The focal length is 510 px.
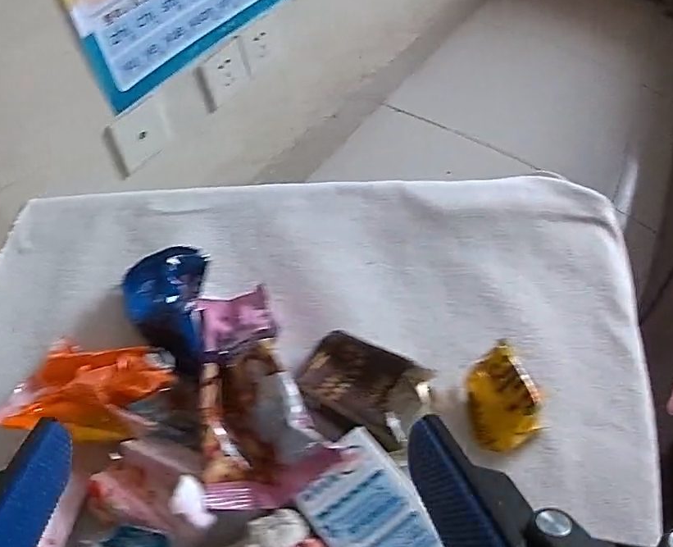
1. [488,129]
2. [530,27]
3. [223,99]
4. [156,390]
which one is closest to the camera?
[156,390]

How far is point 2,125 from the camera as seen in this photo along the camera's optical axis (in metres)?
0.460

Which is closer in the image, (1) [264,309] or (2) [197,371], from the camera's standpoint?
(2) [197,371]

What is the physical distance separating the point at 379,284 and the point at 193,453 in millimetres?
172

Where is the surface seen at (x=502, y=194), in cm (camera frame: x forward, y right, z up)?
(39.2, 13.6, 6.3)

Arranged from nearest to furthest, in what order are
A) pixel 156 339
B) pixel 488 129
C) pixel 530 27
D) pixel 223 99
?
pixel 156 339, pixel 223 99, pixel 488 129, pixel 530 27

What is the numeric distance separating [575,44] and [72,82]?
4.788ft

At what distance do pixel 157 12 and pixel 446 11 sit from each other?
3.295 feet

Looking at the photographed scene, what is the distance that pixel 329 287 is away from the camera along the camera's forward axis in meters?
0.357

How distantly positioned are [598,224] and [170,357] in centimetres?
34.0

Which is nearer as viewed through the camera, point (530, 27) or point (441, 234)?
point (441, 234)

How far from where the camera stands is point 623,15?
1.499m

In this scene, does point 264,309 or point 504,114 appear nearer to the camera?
point 264,309

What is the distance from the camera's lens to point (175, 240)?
15.36 inches

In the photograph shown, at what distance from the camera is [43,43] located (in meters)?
0.456

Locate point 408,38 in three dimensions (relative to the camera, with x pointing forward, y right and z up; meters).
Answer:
(1.181, 0.203, 0.590)

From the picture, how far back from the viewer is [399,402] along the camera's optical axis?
288 mm

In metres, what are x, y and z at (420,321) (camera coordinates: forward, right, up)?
(0.338, 0.057, -0.032)

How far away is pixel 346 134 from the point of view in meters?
1.113

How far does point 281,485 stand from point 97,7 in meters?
0.556

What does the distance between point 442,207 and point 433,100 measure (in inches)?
35.21

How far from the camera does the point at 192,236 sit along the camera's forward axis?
1.285 feet

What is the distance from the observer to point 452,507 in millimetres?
93
